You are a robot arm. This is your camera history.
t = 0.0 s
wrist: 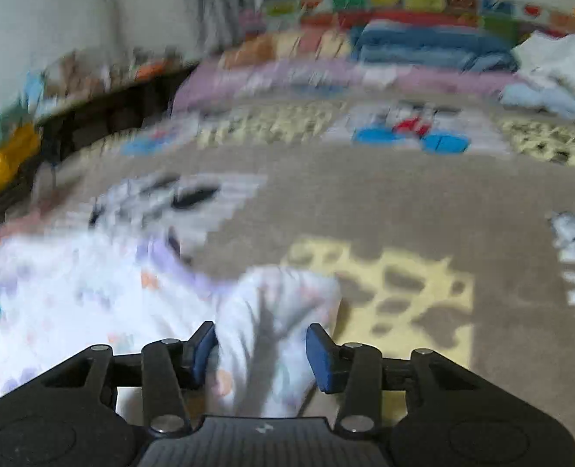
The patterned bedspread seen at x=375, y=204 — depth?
29.0 cm.
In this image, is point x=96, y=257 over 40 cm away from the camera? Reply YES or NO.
NO.
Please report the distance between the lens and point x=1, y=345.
16.0 cm.
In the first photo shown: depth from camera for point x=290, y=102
84.6 cm.
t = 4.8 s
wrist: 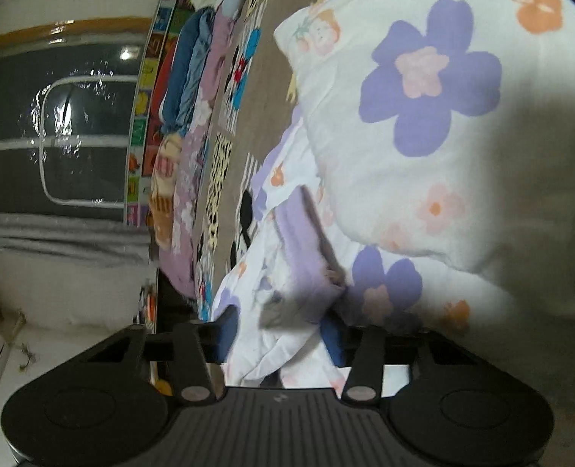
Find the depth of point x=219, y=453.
3.7 cm.
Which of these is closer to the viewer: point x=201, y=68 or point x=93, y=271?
Point x=201, y=68.
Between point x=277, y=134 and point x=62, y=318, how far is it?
233.8 cm.
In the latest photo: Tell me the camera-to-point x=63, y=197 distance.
135.4 cm.
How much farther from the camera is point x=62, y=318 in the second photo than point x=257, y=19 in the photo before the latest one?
24.5 cm.
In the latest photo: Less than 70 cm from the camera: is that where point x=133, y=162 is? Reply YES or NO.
NO.
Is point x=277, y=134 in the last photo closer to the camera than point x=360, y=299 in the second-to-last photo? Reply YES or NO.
NO.
